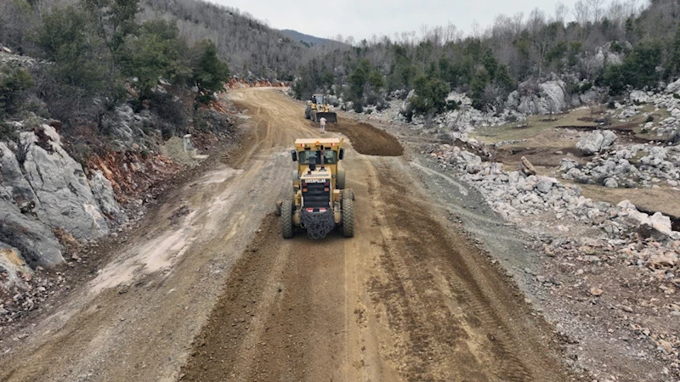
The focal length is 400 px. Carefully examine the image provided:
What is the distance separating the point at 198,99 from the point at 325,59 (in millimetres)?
50315

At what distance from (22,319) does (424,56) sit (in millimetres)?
57225

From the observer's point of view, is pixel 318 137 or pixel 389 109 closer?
pixel 318 137

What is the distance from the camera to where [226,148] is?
23.0 meters

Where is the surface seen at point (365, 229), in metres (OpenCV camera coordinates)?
(0.77, 1.15, 11.98)

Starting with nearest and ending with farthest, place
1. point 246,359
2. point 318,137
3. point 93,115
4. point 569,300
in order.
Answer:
1. point 246,359
2. point 569,300
3. point 93,115
4. point 318,137

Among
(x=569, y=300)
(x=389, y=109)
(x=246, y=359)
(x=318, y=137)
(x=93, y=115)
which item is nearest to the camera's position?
(x=246, y=359)

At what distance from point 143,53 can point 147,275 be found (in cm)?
1293

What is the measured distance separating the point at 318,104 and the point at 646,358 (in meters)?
28.0

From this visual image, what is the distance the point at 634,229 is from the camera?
10.8 meters

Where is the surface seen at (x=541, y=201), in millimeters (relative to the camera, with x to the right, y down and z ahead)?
(6837, 360, 13641)

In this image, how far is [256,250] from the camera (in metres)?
10.8

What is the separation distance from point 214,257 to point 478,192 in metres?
10.3

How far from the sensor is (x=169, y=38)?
24312 millimetres

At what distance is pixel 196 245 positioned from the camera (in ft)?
36.7

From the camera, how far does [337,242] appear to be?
11.1 meters

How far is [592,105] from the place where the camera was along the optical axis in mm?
37688

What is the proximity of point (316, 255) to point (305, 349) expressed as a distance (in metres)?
3.49

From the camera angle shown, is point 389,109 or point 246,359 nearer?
point 246,359

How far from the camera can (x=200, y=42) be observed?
25.2 metres

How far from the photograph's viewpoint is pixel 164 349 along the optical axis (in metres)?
7.18

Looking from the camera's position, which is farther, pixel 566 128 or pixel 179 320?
pixel 566 128

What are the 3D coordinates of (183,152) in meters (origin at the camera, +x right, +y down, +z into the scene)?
(-7.92, -1.95, 20.34)
